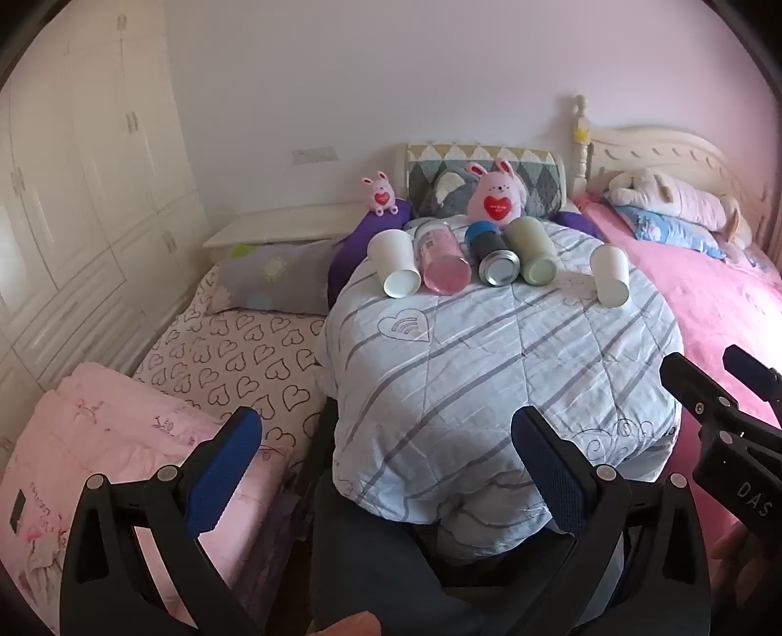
On a slide of this picture viewed from its reverse side, which way from the pale green cup seen at <533, 252> is the white paper cup seen at <394, 269>, right or left?
Right.
If this photo were mirrored horizontally, which would appear on the left, the pale green cup seen at <533, 252> or the white paper cup seen at <394, 269>?
The pale green cup.
